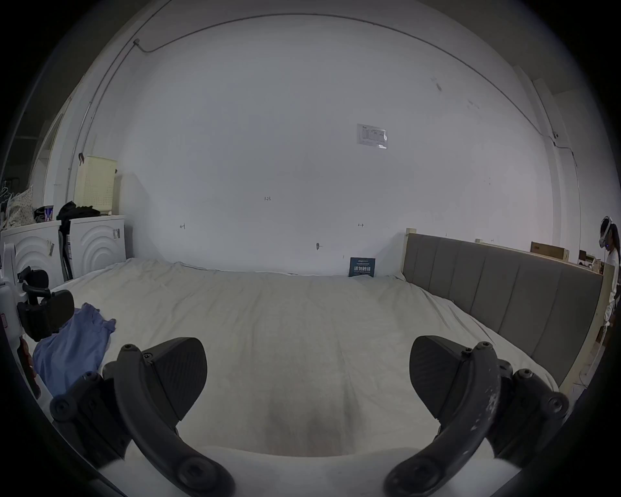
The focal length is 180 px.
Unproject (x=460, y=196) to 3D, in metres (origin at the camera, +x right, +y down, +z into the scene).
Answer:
(1.264, -0.440, 1.171)

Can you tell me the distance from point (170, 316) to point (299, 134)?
48.21 inches

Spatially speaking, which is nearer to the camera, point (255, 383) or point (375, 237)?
point (255, 383)

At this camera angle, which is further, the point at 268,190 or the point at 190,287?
the point at 268,190

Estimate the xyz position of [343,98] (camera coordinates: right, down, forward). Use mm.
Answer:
(242, -1096, 1034)

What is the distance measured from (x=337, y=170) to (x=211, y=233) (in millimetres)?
955

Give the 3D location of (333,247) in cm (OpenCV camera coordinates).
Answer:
(14.9, -0.9, 119.4)

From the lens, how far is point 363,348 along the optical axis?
441 millimetres

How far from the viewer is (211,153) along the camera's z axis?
41.89 inches

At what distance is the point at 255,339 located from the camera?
450 millimetres

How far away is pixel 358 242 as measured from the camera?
119.5 centimetres

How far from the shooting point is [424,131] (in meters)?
1.084

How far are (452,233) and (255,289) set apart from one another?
1.503 meters

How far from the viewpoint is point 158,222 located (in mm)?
1115

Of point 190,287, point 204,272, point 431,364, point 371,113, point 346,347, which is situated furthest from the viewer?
point 371,113

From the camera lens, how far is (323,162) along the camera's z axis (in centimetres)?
111.0

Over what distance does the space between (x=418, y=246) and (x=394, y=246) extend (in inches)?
9.44

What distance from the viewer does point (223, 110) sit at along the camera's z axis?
101.0 centimetres

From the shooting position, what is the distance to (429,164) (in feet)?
3.702

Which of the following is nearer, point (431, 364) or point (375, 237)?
point (431, 364)

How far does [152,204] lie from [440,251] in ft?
6.481

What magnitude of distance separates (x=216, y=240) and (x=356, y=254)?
95.9cm

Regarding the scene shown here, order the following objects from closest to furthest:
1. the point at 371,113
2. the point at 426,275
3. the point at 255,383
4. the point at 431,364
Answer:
the point at 431,364 → the point at 255,383 → the point at 426,275 → the point at 371,113
